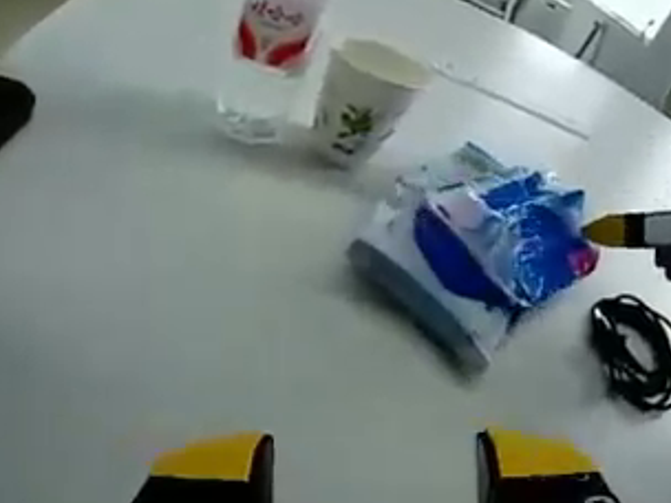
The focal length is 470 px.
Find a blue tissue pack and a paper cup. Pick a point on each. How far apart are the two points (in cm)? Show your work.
Blue tissue pack: at (473, 245), depth ≈ 28.7 cm
Paper cup: at (374, 82), depth ≈ 28.6 cm
Gap across the image ≈ 12.0 cm
Depth gap = 28.7 - 28.6 = 0.1 cm
Straight-line distance = √(gap across the image² + depth gap²) = √(12.0² + 0.1²) = 12.0 cm
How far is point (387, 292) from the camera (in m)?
0.271
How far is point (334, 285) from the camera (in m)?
0.258
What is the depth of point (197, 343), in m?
0.199
